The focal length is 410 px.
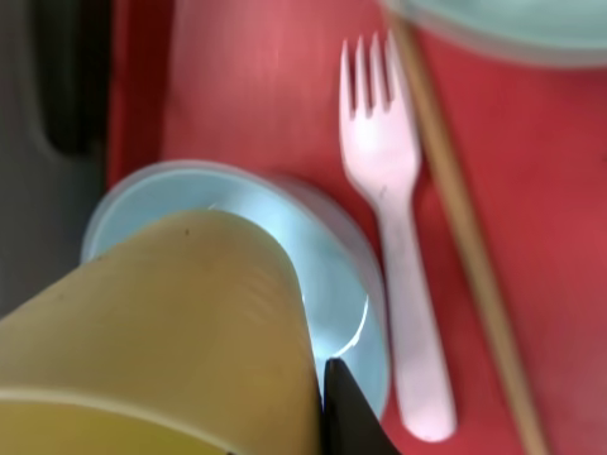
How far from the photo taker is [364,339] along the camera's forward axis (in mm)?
160

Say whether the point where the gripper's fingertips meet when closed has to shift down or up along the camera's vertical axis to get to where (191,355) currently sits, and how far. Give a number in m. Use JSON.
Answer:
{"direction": "up", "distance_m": 0.017}

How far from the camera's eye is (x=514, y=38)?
11.8 centimetres

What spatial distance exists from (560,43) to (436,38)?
0.115 feet

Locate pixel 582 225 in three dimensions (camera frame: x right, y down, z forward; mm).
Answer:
(90, -1, 129)

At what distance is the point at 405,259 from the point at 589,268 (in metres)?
0.060

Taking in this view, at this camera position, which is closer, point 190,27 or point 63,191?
point 190,27

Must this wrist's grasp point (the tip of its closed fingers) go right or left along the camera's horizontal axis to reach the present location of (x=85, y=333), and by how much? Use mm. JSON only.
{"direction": "left", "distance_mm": 30}

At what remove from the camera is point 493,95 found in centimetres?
12.7

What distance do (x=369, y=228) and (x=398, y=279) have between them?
2.2 cm

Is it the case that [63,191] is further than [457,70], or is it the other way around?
[63,191]

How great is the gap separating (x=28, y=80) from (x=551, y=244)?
7.79 inches

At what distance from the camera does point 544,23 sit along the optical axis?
4.41 inches

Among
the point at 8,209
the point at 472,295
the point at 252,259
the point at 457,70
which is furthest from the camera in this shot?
the point at 8,209

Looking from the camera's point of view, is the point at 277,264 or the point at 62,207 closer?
the point at 277,264

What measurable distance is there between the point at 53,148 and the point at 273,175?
95 millimetres

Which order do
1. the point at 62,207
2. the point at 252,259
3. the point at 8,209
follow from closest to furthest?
1. the point at 252,259
2. the point at 8,209
3. the point at 62,207

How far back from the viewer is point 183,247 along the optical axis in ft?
0.285

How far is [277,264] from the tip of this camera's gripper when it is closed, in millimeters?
30

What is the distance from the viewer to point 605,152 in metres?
0.120

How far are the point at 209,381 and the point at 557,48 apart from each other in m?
0.128

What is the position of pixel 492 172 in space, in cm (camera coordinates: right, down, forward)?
(6.3, -1.8, 13.4)

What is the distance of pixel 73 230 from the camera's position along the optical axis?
20.0 cm

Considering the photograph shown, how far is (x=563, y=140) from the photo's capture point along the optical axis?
124 mm

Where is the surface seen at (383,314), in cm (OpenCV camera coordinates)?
(3.2, 3.4, 16.0)

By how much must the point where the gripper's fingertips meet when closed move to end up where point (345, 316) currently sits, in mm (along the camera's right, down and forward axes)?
(14, 1, 67)

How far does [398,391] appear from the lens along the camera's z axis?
168 millimetres
